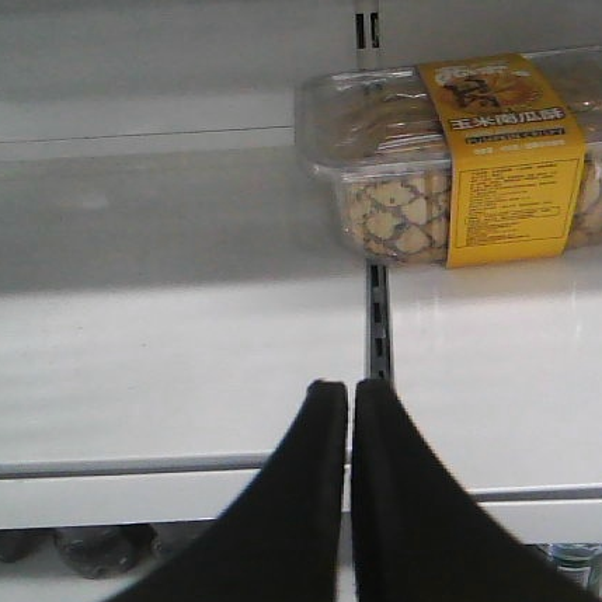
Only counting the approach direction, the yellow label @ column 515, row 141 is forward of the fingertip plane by 27.7 centimetres.
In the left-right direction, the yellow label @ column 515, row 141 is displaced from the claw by 9.3 centimetres to the right.
